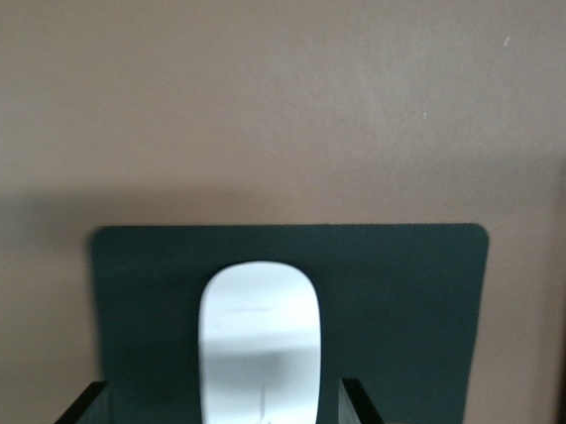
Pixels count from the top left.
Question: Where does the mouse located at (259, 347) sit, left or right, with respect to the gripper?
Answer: right

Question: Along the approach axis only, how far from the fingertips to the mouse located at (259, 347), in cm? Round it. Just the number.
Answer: 2

